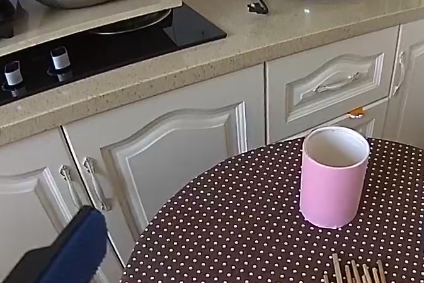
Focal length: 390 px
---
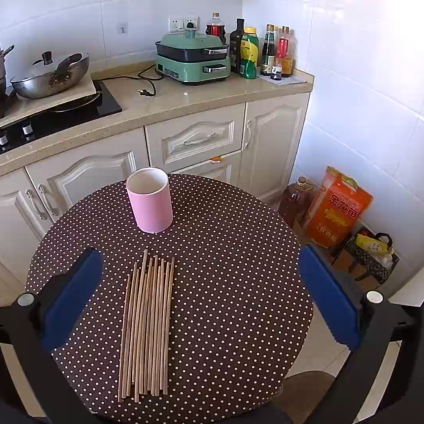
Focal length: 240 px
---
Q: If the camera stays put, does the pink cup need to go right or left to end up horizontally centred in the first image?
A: left
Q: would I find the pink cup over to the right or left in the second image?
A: left
